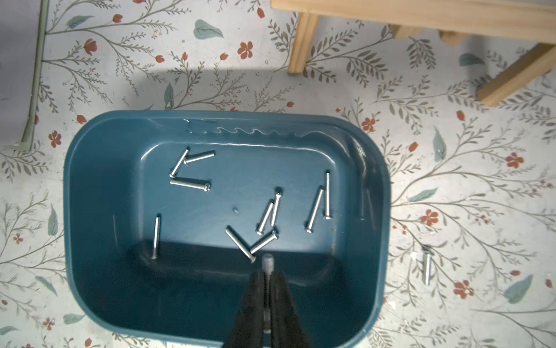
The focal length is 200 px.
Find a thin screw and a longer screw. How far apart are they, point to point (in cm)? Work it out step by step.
Thin screw: pixel (321, 190), depth ≈ 20.0 cm
Longer screw: pixel (271, 236), depth ≈ 20.4 cm
Offset across the image ≈ 6.9 cm
Depth offset = 20.4 - 20.0 = 0.4 cm
Straight-line distance = √(offset across the image² + depth offset²) = √(6.9² + 0.4²) = 6.9 cm
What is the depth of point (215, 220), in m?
0.211
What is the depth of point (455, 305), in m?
0.198
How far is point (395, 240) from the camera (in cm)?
20.1
